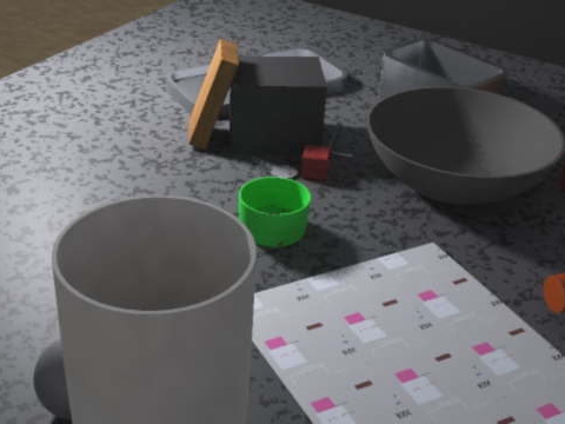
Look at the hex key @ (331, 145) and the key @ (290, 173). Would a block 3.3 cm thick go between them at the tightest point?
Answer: yes
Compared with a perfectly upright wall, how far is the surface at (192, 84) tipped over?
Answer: approximately 90°
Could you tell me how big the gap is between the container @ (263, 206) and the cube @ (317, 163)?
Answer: approximately 6.3 cm
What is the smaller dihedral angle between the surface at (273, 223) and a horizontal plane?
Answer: approximately 88°
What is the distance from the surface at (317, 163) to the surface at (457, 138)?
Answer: approximately 16.8 cm
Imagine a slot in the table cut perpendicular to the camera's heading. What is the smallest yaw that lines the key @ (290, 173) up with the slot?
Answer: approximately 42°
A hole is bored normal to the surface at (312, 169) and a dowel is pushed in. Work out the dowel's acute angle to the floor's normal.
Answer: approximately 90°
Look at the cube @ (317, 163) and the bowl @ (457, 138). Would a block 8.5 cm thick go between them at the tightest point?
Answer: no
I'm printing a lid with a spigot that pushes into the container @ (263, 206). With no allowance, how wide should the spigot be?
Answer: approximately 6.2 cm
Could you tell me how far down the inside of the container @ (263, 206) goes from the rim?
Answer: approximately 3.1 cm
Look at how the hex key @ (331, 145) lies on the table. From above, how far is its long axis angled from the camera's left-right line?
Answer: approximately 78°
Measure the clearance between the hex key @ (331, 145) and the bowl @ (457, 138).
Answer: approximately 3.9 cm
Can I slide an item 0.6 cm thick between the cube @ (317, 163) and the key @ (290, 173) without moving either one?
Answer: no
